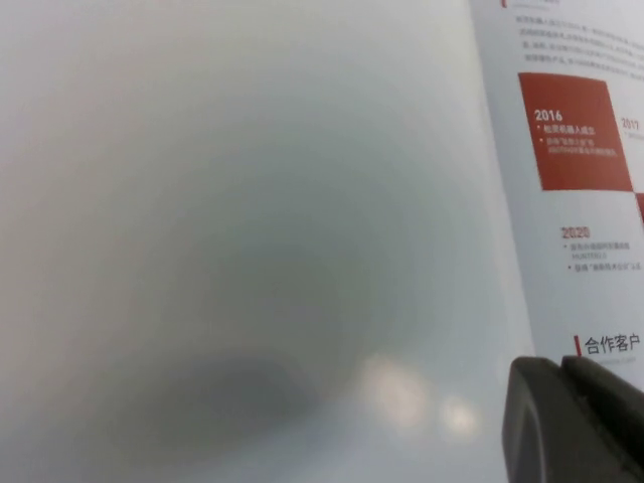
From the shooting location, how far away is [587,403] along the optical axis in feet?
0.305

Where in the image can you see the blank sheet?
[253,201]

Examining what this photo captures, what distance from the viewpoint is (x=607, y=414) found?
0.299 feet

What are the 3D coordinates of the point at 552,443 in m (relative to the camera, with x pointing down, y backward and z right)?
(0.026, -0.081, 0.031)

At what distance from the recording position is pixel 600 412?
9.2 centimetres

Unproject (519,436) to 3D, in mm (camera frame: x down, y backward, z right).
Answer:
(32, -104, 34)

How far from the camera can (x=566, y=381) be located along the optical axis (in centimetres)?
9.9

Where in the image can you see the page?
(574,222)

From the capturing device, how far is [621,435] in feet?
0.286

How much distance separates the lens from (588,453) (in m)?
0.079

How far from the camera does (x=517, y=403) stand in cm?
10.6

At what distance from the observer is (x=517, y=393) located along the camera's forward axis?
4.19 inches
